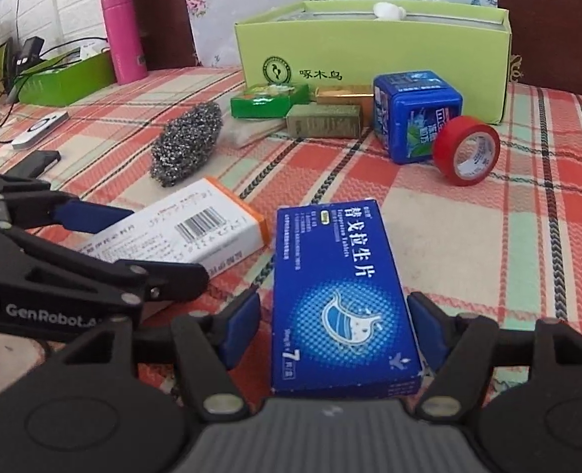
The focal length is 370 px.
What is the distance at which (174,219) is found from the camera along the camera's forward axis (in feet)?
0.679

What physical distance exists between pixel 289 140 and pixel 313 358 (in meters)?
0.222

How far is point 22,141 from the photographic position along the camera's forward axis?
41.4 centimetres

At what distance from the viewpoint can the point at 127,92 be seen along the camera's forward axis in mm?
516

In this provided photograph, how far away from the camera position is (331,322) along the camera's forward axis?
0.130 meters

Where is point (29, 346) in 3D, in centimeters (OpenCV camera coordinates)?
(-15.2, 6.6, 16.7)

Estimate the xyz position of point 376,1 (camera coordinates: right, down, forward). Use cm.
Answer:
(10.1, -29.3, 38.7)

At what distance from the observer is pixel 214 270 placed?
0.194 meters

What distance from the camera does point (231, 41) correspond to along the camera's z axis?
1.751 feet

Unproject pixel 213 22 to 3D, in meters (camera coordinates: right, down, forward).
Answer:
(-0.134, -0.342, 0.522)

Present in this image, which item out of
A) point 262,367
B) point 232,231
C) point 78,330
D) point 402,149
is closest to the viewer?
point 78,330

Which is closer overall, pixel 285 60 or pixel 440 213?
pixel 440 213

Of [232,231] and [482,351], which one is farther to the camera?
[232,231]

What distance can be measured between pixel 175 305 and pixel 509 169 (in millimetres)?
242

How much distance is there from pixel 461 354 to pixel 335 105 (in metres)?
0.263

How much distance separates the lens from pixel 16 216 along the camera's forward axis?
15.4 centimetres

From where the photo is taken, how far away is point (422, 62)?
0.912 feet

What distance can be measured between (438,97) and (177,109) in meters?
0.303

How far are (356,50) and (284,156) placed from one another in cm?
12.3

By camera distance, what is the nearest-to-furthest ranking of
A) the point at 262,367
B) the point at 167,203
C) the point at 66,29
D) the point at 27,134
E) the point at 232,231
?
the point at 262,367
the point at 232,231
the point at 167,203
the point at 27,134
the point at 66,29

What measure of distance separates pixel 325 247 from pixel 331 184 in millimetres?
99

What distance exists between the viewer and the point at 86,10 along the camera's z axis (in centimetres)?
66.7

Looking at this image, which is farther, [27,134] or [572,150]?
[27,134]
